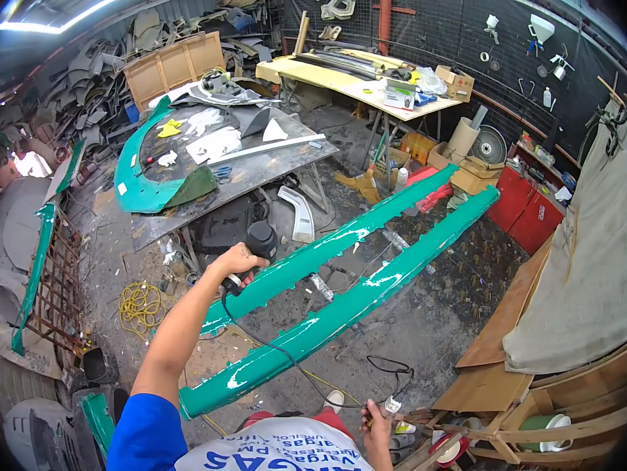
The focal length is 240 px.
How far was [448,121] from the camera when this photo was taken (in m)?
2.14

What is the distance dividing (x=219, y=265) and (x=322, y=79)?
2253 mm

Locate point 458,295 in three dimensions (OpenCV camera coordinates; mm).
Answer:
(1164, 481, 1631)

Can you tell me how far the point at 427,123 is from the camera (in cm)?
249.5

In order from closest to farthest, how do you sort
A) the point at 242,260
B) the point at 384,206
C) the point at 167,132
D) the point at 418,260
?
the point at 242,260, the point at 418,260, the point at 384,206, the point at 167,132

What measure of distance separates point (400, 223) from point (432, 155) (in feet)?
3.44

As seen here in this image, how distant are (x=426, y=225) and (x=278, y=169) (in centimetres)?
148.9

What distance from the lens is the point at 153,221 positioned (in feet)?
3.44

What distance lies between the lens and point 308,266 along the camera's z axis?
96.9cm

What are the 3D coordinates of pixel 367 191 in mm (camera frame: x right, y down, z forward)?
(530, -428, 2298)

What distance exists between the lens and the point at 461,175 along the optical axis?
2.00 m

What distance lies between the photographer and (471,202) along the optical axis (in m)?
1.14

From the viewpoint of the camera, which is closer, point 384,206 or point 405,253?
point 405,253

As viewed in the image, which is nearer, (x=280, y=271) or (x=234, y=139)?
(x=280, y=271)

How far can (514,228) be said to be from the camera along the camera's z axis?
1841 mm

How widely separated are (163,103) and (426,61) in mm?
2995

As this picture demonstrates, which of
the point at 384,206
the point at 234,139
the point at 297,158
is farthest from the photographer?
the point at 234,139

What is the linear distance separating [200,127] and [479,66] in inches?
103.29

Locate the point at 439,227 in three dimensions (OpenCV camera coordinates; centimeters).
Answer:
(60.5, -3.8, 104.3)

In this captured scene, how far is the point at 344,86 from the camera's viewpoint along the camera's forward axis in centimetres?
185.7

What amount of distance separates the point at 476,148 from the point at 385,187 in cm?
117.7

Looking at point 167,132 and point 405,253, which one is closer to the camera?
point 405,253

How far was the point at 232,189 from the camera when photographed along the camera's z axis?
1113 mm
